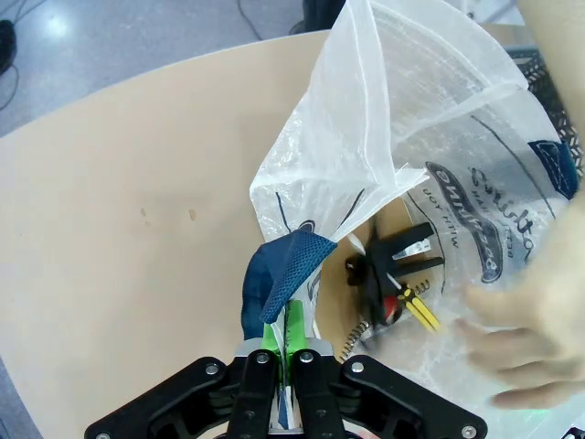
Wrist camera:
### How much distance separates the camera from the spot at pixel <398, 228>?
Depth: 352 millimeters.

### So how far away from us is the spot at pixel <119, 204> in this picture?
Roughly 358 millimeters from the viewpoint.

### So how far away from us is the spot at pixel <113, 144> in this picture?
Roughly 357 millimeters from the viewpoint.

